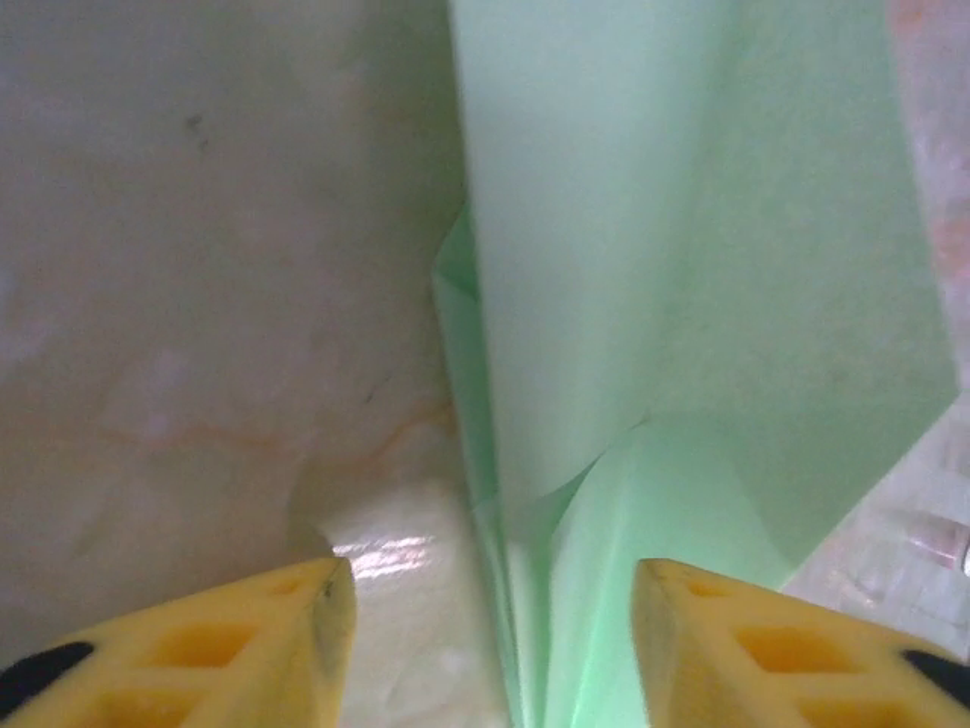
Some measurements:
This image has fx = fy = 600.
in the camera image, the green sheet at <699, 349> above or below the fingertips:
Above
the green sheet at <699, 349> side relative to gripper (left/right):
Right
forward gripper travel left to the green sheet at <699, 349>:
53 mm
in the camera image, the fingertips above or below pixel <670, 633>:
Above
